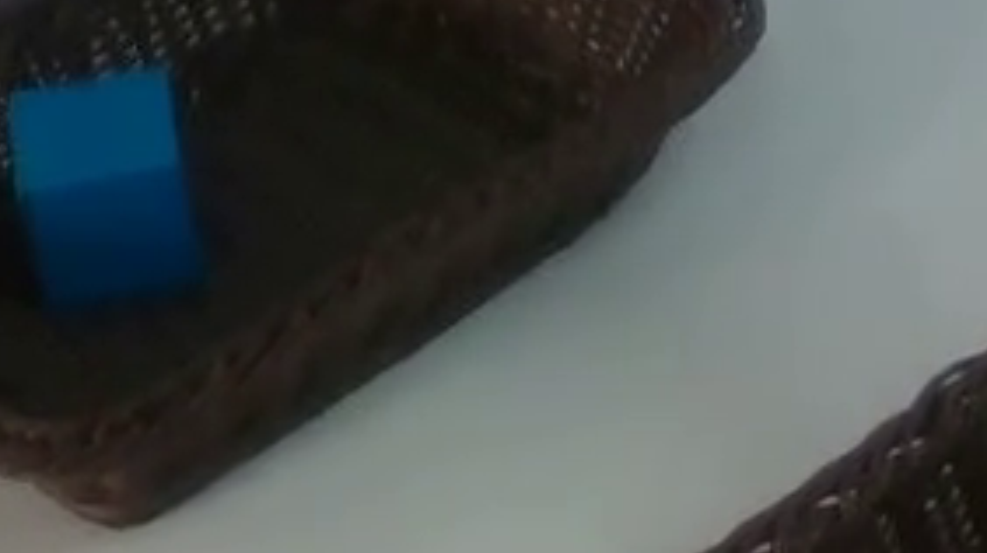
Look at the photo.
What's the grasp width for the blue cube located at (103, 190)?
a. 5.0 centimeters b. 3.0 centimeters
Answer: a
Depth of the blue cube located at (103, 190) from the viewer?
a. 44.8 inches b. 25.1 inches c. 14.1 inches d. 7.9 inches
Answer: b
